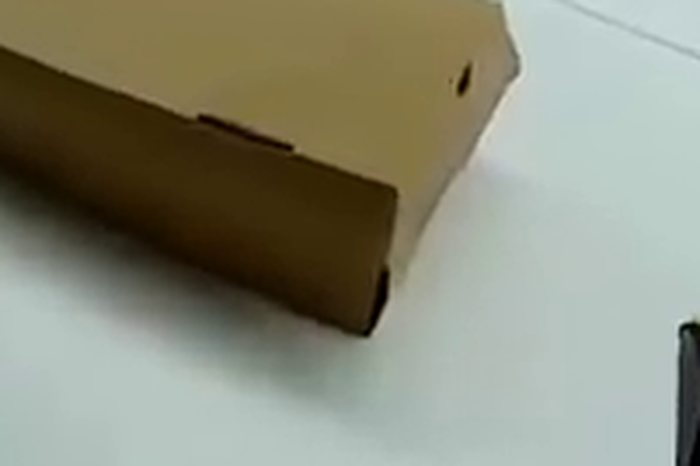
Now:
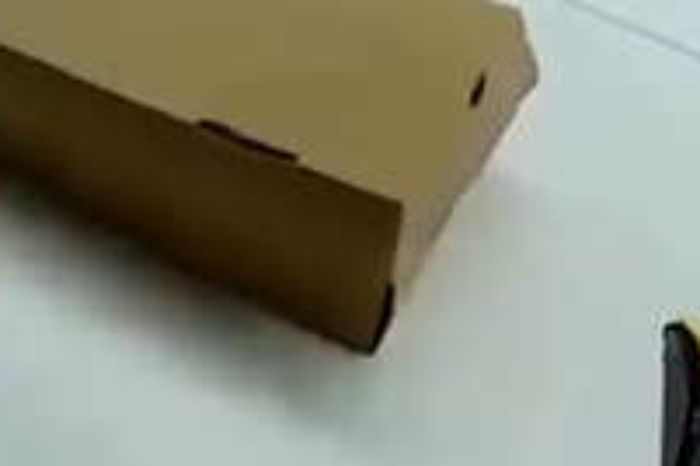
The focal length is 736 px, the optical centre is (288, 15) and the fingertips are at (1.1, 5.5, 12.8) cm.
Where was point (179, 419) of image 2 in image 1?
[182, 405]
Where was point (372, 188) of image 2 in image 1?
[369, 174]
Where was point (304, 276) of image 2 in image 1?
[300, 264]
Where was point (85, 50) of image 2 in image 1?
[80, 50]
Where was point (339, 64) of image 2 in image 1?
[329, 59]
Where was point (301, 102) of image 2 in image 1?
[292, 96]
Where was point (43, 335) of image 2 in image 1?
[44, 328]
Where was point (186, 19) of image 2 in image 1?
[179, 19]
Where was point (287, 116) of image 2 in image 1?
[280, 110]
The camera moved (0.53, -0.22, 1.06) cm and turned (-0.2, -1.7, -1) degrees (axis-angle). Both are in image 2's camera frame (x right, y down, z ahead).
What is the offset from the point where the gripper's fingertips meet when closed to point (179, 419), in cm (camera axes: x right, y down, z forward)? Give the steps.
Match in image 1: (182, 405)
Lens distortion: too large to triangulate
Depth by eye ≈ 25.0 cm
Right of the camera ≈ -4.2 cm
Down from the camera ≈ 15.5 cm
From the fingertips = (right, down, depth) − fingertips = (-4.2, 15.5, 25.0) − (1.1, 5.5, 12.8) = (-5.3, 10.0, 12.2) cm
Between the fingers? no
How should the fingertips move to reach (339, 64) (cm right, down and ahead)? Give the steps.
Match in image 1: (329, 59)
Lens distortion: small
Corrected for the turn = (329, 59) rotated by (0.2, 1.7, 1) degrees = (350, 57)
Parallax in x = 350 − 339 = 11 px
Pixels from centre = 350 − 288 = 62 px
Depth = (focal length × move right − pixels from centre × move ahead) / parallax = (736 × 0.53 − 62 × 1.06) / 11 = (390.08 − 65.72) / 11 = 324.36 / 11 = 29.5 cm
Right of the camera = (x − centre x) × depth / focal length = (339 − 288) × 29.5 / 736 = 2.0 cm
Down from the camera = (y − centre y) × depth / focal length = (64 − 15) × 29.5 / 736 = 2.0 cm
From the fingertips = (right, down, depth) − fingertips = (2.0, 2.0, 29.5) − (1.1, 5.5, 12.8) = (0.9, -3.5, 16.7) cm
Between the fingers? no
